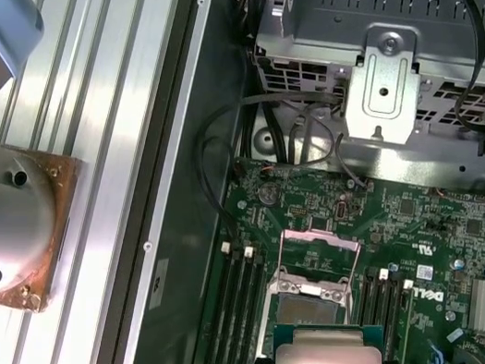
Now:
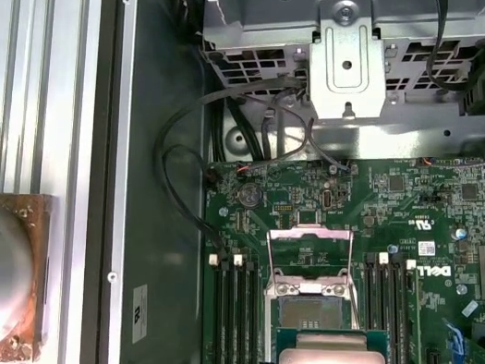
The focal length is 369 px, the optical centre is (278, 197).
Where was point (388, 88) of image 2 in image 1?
[416, 118]
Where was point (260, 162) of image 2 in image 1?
[284, 164]
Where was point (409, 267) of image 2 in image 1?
[406, 287]
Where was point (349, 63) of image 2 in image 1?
[386, 90]
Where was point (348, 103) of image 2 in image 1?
[379, 127]
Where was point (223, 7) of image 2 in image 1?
[284, 22]
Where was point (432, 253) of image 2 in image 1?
[429, 278]
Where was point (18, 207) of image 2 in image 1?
[50, 166]
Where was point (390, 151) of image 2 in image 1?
[406, 176]
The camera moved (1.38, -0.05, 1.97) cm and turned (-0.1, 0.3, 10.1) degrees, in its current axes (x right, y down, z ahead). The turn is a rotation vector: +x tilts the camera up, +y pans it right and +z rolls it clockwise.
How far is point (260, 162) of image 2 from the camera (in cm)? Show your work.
Match in image 1: (284, 164)
Lens distortion: small
Corrected for the turn = (284, 164) rotated by (0.1, -0.3, -10.1) degrees = (276, 163)
Parallax in x = 276 - 260 = 16 px
Pixels from centre = 276 - 278 = -2 px
Depth = (focal length * move right - pixels from centre * move ahead) / parallax = (369 * 1.38 - (-2) * 1.97) / 16 = (509.22 - (-3.94)) / 16 = 513.16 / 16 = 32.1 cm
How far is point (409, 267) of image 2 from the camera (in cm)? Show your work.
Match in image 1: (406, 287)
Lens distortion: small
Corrected for the turn = (406, 287) rotated by (0.1, -0.3, -10.1) degrees = (418, 263)
Parallax in x = 418 - 409 = 9 px, too small to triangulate
Depth by eye ~ 28.2 cm
